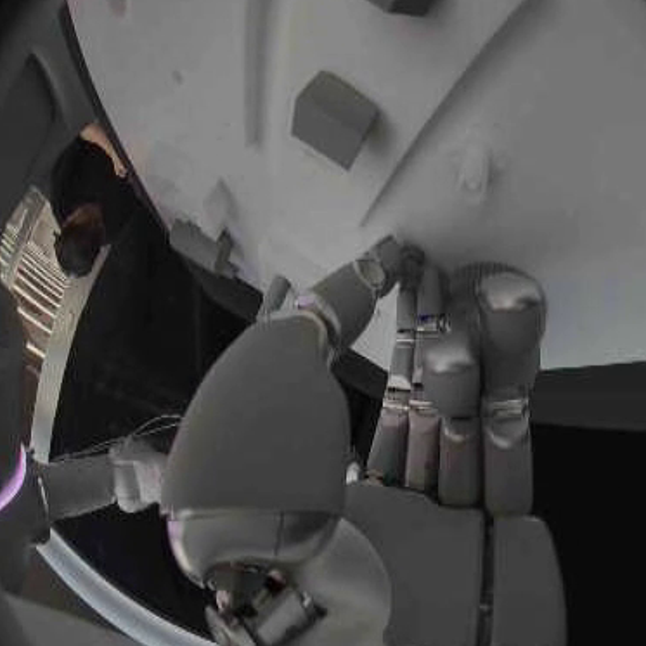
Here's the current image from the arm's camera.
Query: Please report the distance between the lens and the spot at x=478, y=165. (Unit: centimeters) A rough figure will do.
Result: 6
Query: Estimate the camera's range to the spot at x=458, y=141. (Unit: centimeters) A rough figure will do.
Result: 6
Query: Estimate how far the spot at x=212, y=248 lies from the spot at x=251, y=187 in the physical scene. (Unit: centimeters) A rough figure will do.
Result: 9
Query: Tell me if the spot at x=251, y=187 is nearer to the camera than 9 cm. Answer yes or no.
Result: No
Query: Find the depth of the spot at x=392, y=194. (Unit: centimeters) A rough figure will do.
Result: 10
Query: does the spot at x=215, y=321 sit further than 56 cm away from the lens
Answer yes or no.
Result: Yes
